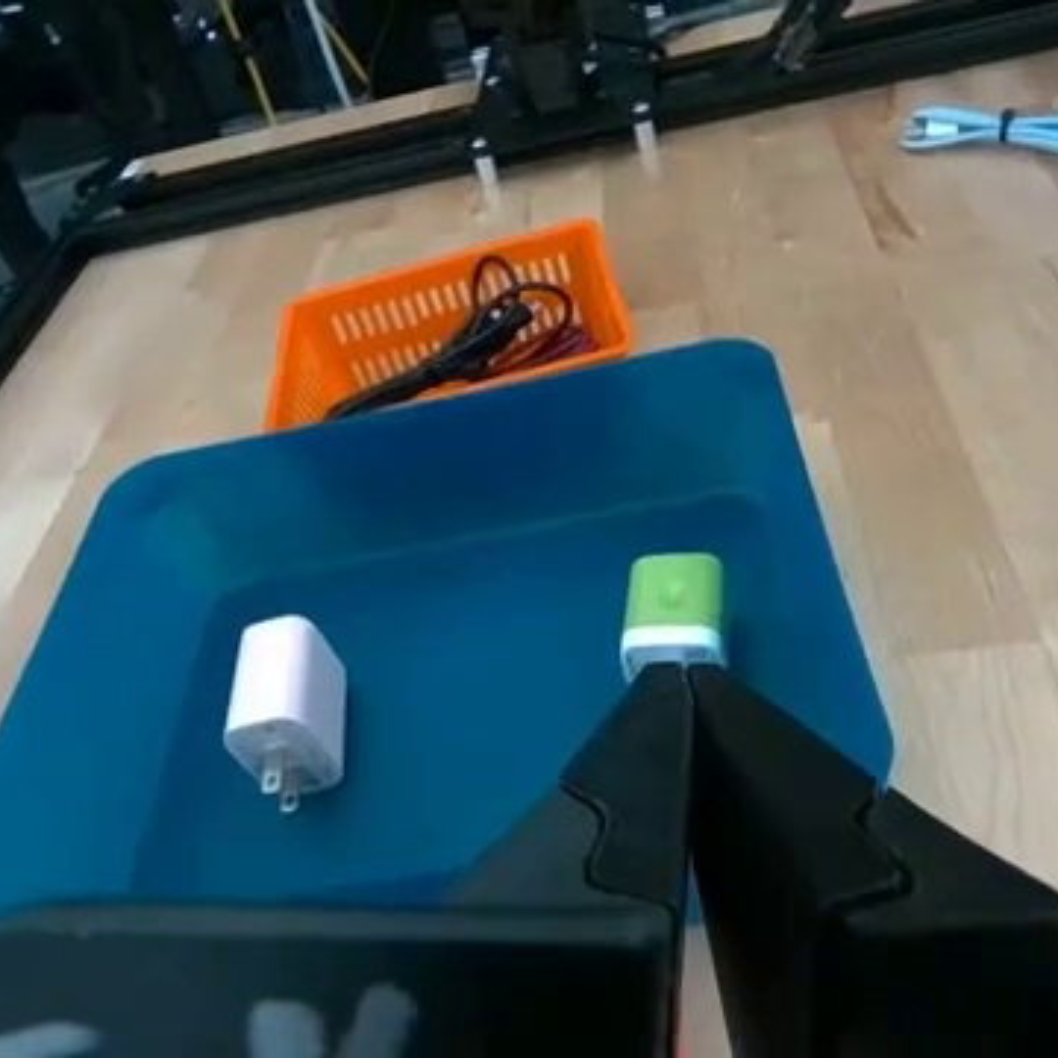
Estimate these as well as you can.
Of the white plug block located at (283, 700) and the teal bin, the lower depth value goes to the white plug block.
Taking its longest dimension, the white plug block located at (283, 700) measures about 0.06 meters.
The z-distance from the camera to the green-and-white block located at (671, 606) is 0.30 meters.
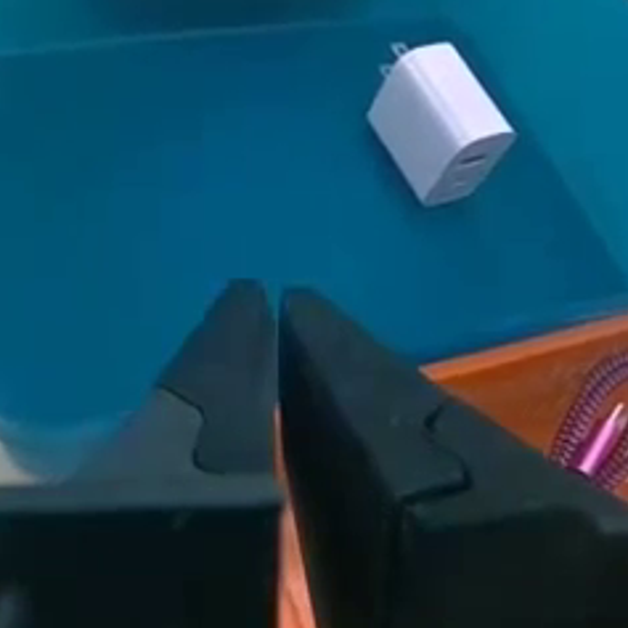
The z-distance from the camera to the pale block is 0.30 meters.
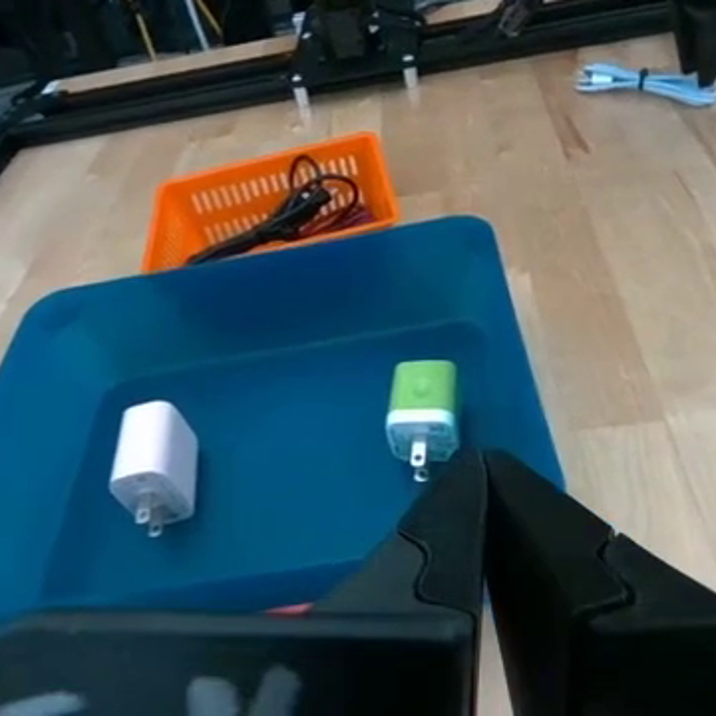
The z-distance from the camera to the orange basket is 0.45 meters.
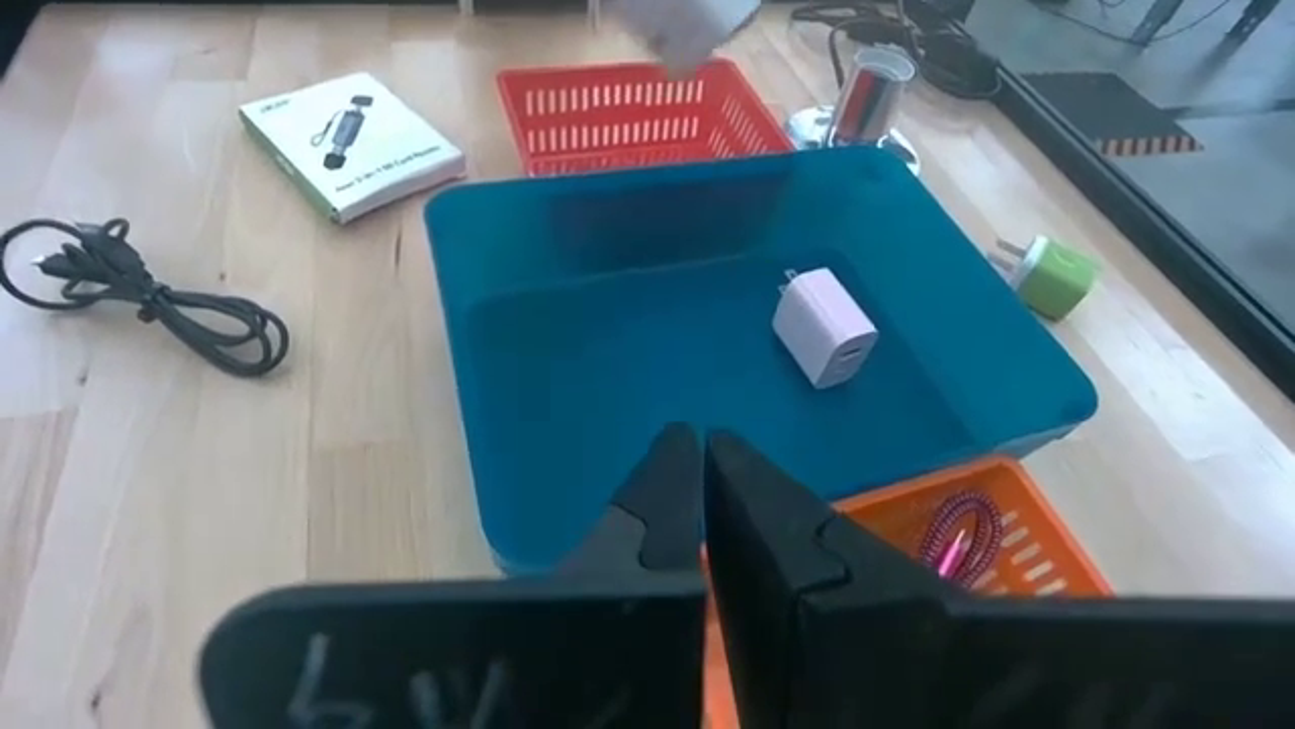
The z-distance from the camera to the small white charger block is 0.31 meters.
